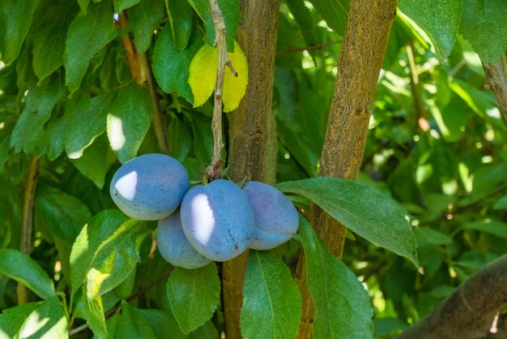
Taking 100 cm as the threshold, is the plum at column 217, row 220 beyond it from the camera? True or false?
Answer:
false
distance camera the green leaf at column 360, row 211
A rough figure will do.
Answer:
65 cm
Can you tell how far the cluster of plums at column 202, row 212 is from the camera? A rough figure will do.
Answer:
60 cm
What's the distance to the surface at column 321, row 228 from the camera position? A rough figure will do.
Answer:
70 cm
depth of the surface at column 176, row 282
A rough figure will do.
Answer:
67 cm
